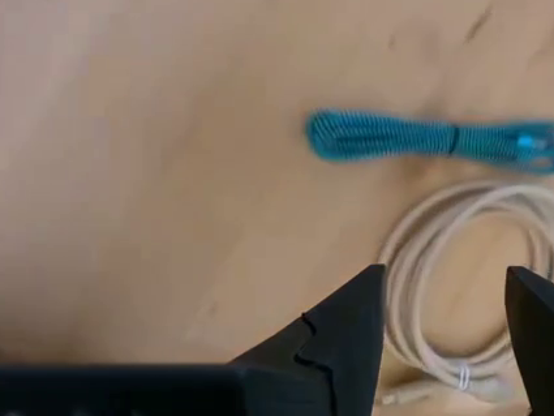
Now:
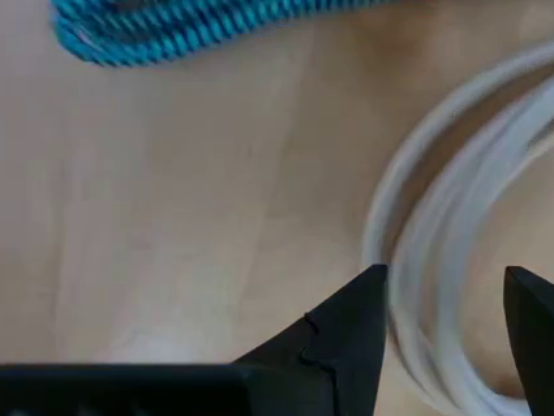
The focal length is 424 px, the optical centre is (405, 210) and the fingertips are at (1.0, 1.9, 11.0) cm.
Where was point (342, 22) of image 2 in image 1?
[400, 160]
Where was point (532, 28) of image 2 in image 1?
[467, 174]
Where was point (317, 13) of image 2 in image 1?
[396, 156]
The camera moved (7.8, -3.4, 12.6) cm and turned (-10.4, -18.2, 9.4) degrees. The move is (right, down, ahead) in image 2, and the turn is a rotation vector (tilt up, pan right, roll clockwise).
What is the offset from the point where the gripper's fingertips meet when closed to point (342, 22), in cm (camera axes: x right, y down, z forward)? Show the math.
Same point in image 1: (400, 160)
Lens distortion: small
Corrected for the turn = (400, 160) rotated by (10.4, 18.2, -9.4) degrees = (525, 65)
Shift in x = 525 − 342 = 183 px
Pixels from centre = 525 − 405 = 120 px
Depth = (focal length × move right − pixels from centre × move ahead) / shift = (424 × 7.8 − 120 × 12.6) / 183 = (3307.2 − 1512) / 183 = 1795.2 / 183 = 9.8 cm
Right of the camera = (x − centre x) × depth / focal length = (342 − 405) × 9.8 / 424 = -1.5 cm
Down from the camera = (y − centre y) × depth / focal length = (22 − 210) × 9.8 / 424 = -4.3 cm
Offset = (right, down, depth) − fingertips = (-1.5, -4.3, 9.8) − (1.0, 1.9, 11.0) = (-2.5, -6.2, -1.2) cm
Would closing now pinch that exact spot? no
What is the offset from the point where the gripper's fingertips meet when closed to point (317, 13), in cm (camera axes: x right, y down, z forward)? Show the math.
Same point in image 1: (396, 156)
Lens distortion: small
Corrected for the turn = (396, 156) rotated by (10.4, 18.2, -9.4) degrees = (520, 61)
Shift in x = 520 − 317 = 203 px
Pixels from centre = 520 − 405 = 115 px
Depth = (focal length × move right − pixels from centre × move ahead) / shift = (424 × 7.8 − 115 × 12.6) / 203 = (3307.2 − 1449) / 203 = 1858.2 / 203 = 9.2 cm
Right of the camera = (x − centre x) × depth / focal length = (317 − 405) × 9.2 / 424 = -1.9 cm
Down from the camera = (y − centre y) × depth / focal length = (13 − 210) × 9.2 / 424 = -4.3 cm
Offset = (right, down, depth) − fingertips = (-1.9, -4.3, 9.2) − (1.0, 1.9, 11.0) = (-2.9, -6.2, -1.8) cm
Would closing now pinch that exact spot? no
